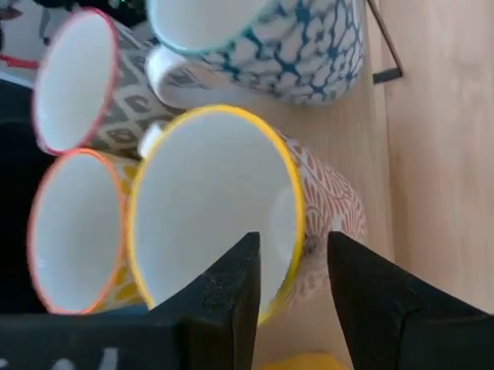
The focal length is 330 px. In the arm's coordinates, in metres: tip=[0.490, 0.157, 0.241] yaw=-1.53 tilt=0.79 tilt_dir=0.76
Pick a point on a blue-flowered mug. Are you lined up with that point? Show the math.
Blue-flowered mug: at (279, 46)
Going straight down, the gripper lands at: (424, 250)
Gap right in the picture ≈ -0.012 m
Gap up in the picture ≈ 0.082 m
Picture right, in the arm's axes = (cos(yaw), sin(yaw)) = (cos(-1.53), sin(-1.53)) = (0.041, -0.999)
Picture up, in the arm's axes = (-sin(yaw), cos(yaw)) = (0.999, 0.041)
Move = gap right × picture right + gap up × picture up = -0.012 × (0.041, -0.999) + 0.082 × (0.999, 0.041) = (0.081, 0.015) m
Goal = tip + move = (0.490, 0.157) + (0.081, 0.015) = (0.571, 0.172) m
Length of the move = √(0.081² + 0.015²) = 0.082 m
Lined up (within 0.02 m)? 0.082 ≥ 0.02, so no
